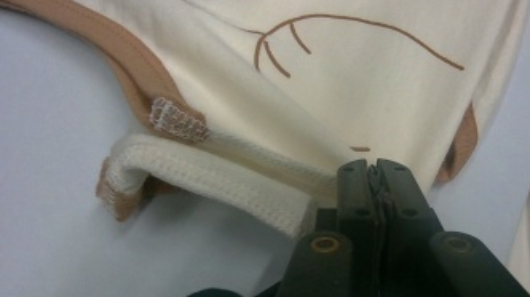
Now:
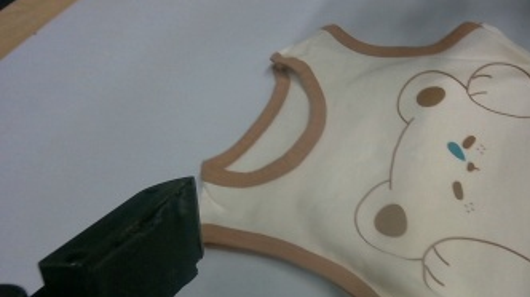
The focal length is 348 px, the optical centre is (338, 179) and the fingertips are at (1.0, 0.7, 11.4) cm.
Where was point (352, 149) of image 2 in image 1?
out of view
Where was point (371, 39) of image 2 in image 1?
out of view
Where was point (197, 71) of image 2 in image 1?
out of view
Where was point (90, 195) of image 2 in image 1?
out of view
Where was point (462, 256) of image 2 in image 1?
[334, 43]
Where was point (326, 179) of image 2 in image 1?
out of view
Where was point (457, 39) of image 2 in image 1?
out of view
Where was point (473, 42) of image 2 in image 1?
out of view
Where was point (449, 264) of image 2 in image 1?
[310, 51]
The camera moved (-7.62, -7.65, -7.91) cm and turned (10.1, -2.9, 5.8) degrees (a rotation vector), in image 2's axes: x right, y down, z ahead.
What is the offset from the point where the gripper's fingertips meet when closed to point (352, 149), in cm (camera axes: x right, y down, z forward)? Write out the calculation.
Same point in image 1: out of view, so can't triangulate
Depth by eye ≈ 25.5 cm
Right of the camera = (x - centre x) · depth / focal length = (352 - 338) · 25.5 / 348 = 1.0 cm
Down from the camera = (y - centre y) · depth / focal length = (149 - 179) · 25.5 / 348 = -2.2 cm
From the fingertips = (right, down, depth) - fingertips = (1.0, -2.2, 25.5) - (1.0, 0.7, 11.4) = (0.0, -2.9, 14.1) cm
Would the fingertips close on that exact spot? no
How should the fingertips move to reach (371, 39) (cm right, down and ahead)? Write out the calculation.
Same point in image 1: out of view, so can't triangulate
Depth by eye ≈ 31.4 cm
Right of the camera = (x - centre x) · depth / focal length = (371 - 338) · 31.4 / 348 = 3.0 cm
Down from the camera = (y - centre y) · depth / focal length = (39 - 179) · 31.4 / 348 = -12.6 cm
From the fingertips = (right, down, depth) - fingertips = (3.0, -12.6, 31.4) - (1.0, 0.7, 11.4) = (2.0, -13.3, 20.0) cm
Would the fingertips close on that exact spot? no
